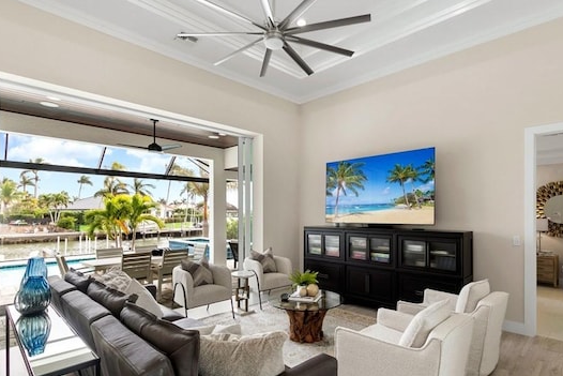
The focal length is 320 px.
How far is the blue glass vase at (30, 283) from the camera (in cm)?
214.5
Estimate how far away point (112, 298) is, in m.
2.152
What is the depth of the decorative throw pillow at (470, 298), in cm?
277.0
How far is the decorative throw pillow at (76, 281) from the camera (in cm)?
273.6
